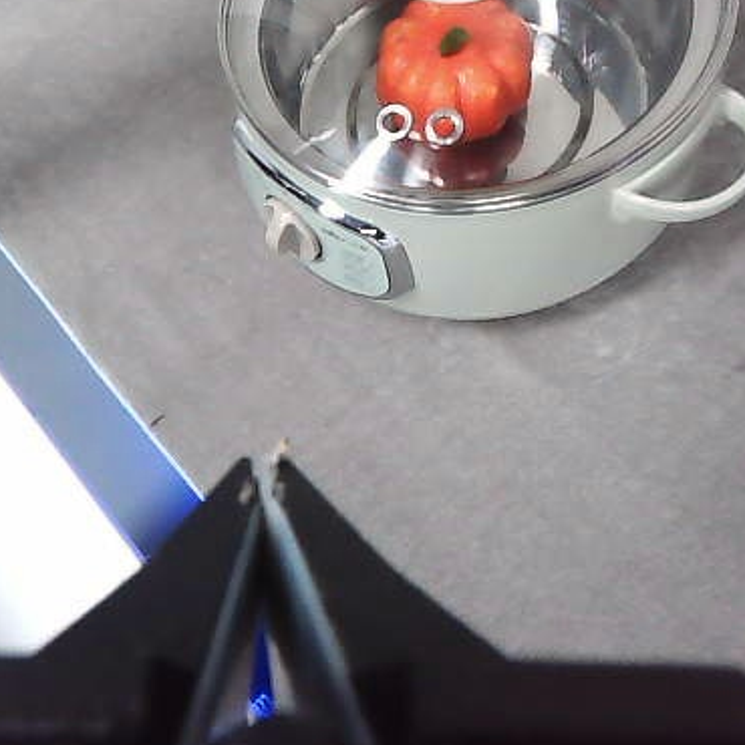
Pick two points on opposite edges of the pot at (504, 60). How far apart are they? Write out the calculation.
Physical size ≈ 22.5 cm
Edges: (238, 108), (733, 20)
Size in the image = sqrt((733 - 238)^2 + (108 - 20)^2) = 503 px
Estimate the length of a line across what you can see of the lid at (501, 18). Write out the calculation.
Physical size ≈ 23.9 cm
Edges: (222, 18), (733, 18)
Size in the image = 733 - 222 = 511 px
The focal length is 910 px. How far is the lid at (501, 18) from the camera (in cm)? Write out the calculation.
Distance from the camera = focal length * physical size / size in the image = 910 * 23.9 / 511 = 42.6 cm
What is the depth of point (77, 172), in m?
0.606
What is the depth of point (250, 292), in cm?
54.4
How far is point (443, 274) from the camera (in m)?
0.436
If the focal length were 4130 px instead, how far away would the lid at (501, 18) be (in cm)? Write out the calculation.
Distance from the camera = focal length * physical size / size in the image = 4130 * 23.9 / 511 = 193.2 cm
